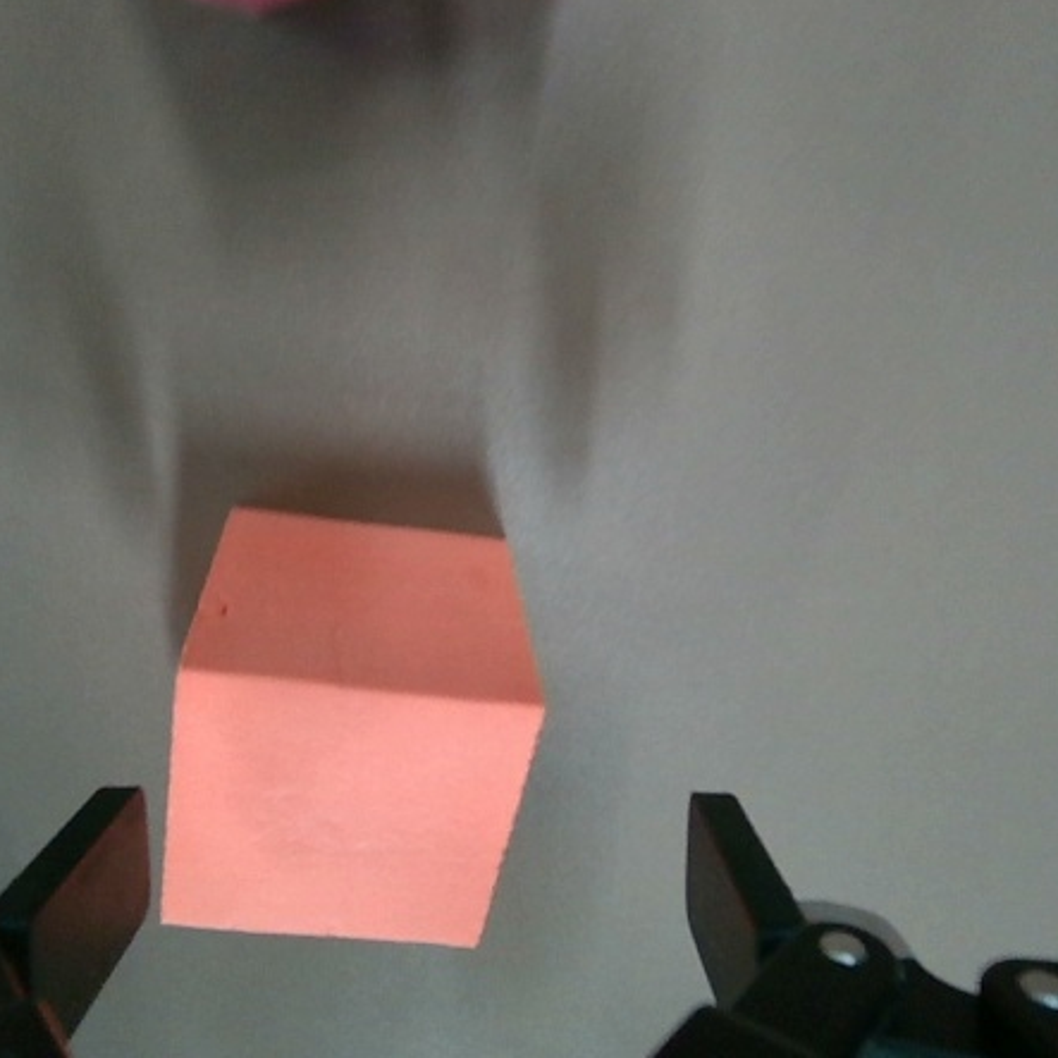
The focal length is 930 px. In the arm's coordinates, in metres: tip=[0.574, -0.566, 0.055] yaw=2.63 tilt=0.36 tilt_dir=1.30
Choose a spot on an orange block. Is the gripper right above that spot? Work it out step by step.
Orange block: pixel (354, 724)
Going straight down, the gripper lands at: (417, 841)
Error right in the image ≈ -0.009 m
Error up in the image ≈ 0.027 m
Image right, in the arm's axes = (cos(yaw), sin(yaw)) = (cos(2.63), sin(2.63)) = (-0.872, 0.490)
Image up, in the arm's axes = (-sin(yaw), cos(yaw)) = (-0.490, -0.872)
Move = error right × image right + error up × image up = -0.009 × (-0.872, 0.490) + 0.027 × (-0.490, -0.872) = (-0.005, -0.028) m
Goal = tip + move = (0.574, -0.566) + (-0.005, -0.028) = (0.569, -0.594) m
Length of the move = √((-0.005)² + (-0.028)²) = 0.028 m
Lined up (within 0.02 m)? 0.028 ≥ 0.02, so no
